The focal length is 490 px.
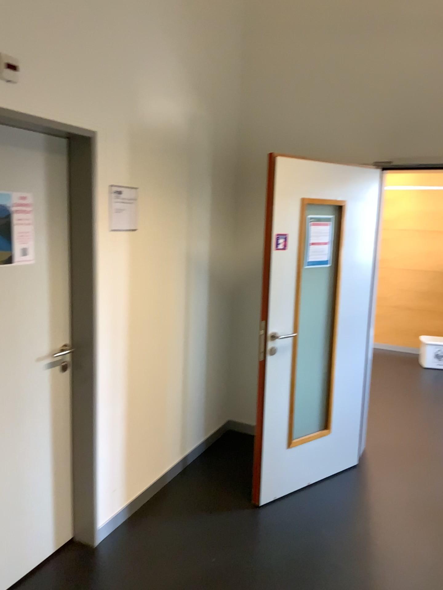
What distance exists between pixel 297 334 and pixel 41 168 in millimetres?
1677

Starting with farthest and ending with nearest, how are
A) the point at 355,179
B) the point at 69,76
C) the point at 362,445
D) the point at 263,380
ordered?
the point at 362,445 → the point at 355,179 → the point at 263,380 → the point at 69,76

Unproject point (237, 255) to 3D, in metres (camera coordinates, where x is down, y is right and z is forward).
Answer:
(-0.24, 0.13, 3.68)

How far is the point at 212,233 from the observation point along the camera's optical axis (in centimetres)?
339

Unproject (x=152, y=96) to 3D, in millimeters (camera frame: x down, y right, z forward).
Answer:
(-1008, -359, 2588)

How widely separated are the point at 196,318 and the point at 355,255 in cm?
110

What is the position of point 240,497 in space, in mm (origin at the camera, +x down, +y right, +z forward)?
(1250, 116, 2939)

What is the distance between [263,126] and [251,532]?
103 inches

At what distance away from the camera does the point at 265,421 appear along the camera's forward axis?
2.83 m

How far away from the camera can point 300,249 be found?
2.83 meters

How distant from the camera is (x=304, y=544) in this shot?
8.32 feet

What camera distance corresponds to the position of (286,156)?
3.08 metres

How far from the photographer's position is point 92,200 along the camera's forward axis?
227 cm

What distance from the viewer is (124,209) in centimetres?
246

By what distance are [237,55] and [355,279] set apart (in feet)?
5.87

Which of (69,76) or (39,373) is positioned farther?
(39,373)

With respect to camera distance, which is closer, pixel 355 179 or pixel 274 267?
pixel 274 267

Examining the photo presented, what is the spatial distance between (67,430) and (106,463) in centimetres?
27

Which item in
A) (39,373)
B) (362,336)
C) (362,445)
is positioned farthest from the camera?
(362,445)

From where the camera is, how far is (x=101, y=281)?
2.36 meters

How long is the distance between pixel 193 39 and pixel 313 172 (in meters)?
1.08

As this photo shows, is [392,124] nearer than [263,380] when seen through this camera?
No

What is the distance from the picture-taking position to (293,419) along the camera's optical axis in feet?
9.95
